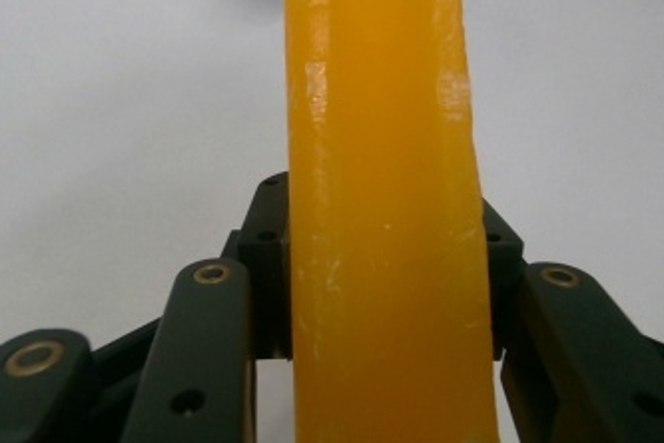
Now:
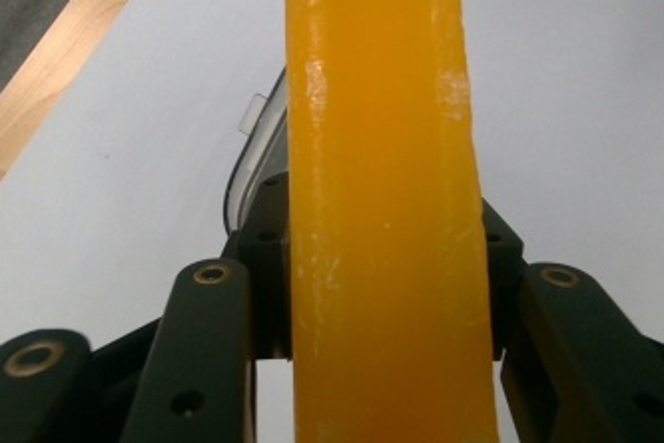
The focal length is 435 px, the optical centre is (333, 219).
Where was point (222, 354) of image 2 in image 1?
on the gripper
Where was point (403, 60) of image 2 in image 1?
moved
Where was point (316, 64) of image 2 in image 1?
moved
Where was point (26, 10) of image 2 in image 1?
out of view
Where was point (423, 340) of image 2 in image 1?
moved
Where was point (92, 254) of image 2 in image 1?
out of view
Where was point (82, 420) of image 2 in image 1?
on the gripper
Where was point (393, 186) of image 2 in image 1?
moved
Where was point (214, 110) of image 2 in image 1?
out of view
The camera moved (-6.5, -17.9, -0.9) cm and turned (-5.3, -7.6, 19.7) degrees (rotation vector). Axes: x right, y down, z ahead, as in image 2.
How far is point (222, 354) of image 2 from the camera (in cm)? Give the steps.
Same point in image 1: it moves with the camera, so can't triangulate
Depth ≈ 5.9 cm
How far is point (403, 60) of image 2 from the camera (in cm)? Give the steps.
Same point in image 1: it moved, so can't triangulate
Depth ≈ 7.8 cm
